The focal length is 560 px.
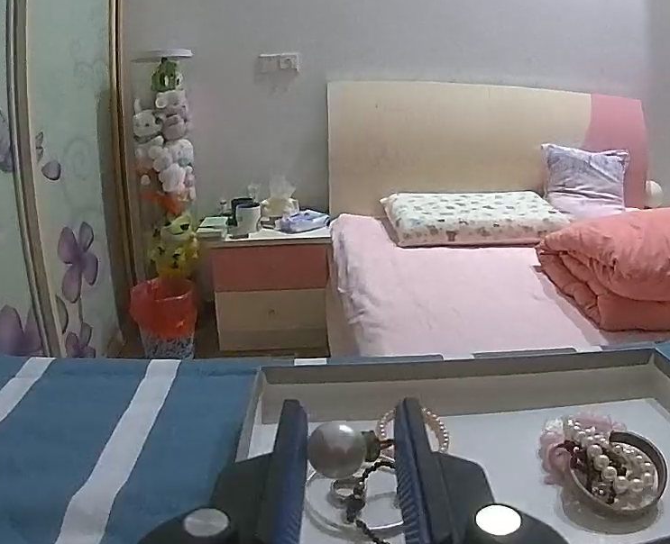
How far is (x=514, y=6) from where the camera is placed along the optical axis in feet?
6.977

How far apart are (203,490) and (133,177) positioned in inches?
82.39

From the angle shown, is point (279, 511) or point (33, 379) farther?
point (33, 379)

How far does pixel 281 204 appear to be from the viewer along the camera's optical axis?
85.41 inches

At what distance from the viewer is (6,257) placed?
4.251 ft

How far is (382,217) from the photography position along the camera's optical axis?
2261 mm

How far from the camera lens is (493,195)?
2.163 m

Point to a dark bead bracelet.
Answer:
(354, 511)

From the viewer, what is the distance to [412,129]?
2.197 meters

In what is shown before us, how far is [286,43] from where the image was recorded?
2.129 metres

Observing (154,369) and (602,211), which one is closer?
(154,369)

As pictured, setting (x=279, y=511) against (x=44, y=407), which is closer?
(x=279, y=511)

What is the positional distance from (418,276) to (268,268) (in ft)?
2.113

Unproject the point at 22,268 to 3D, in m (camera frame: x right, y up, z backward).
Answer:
(-0.879, 0.012, -1.381)

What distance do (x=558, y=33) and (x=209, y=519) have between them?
2.572 meters

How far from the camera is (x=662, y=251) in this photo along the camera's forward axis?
3.875 feet

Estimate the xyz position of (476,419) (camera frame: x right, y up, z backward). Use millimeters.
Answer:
(101, -105, -378)

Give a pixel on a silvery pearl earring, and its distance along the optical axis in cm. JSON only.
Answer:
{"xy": [336, 448], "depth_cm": 11.5}

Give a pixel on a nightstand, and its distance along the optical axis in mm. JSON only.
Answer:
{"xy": [269, 281], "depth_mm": 2039}

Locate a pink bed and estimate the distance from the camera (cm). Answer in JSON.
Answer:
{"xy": [445, 290], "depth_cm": 150.2}

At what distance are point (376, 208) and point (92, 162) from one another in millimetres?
1140
